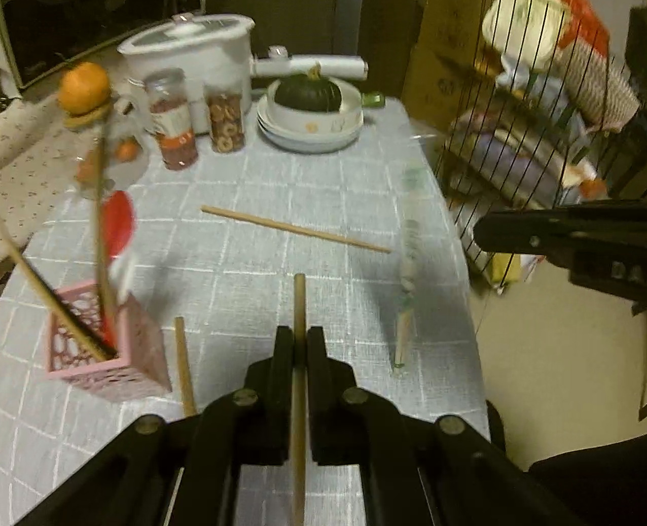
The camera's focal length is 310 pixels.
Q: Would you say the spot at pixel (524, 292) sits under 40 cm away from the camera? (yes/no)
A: No.
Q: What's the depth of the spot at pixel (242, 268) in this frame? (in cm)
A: Its depth is about 33.0 cm.
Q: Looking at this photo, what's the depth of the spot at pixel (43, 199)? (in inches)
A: 17.1 in.
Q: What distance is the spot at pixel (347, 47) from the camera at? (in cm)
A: 61.1 cm from the camera.
